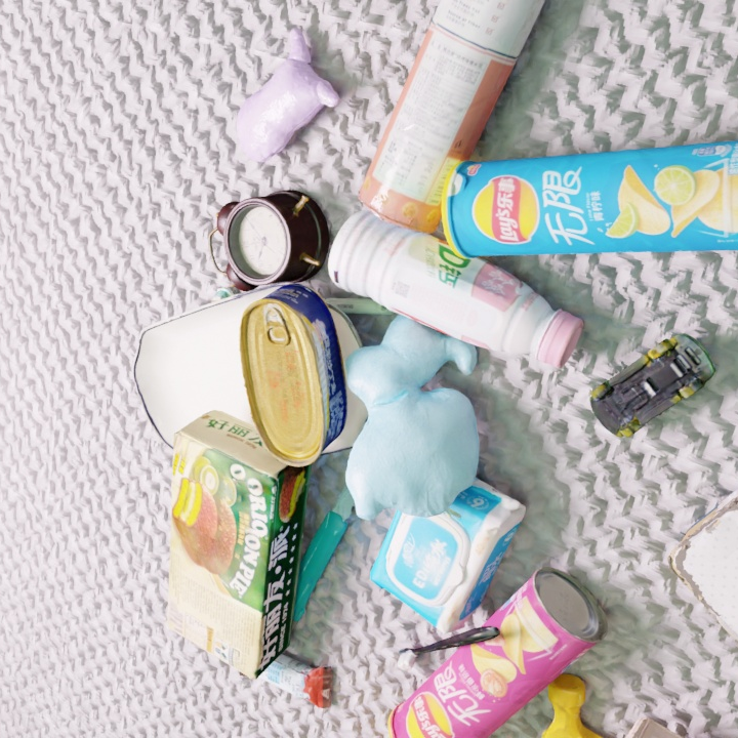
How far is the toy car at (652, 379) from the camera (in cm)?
66.8
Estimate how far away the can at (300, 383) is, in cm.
78.1
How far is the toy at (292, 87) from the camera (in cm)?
79.5
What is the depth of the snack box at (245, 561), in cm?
88.1
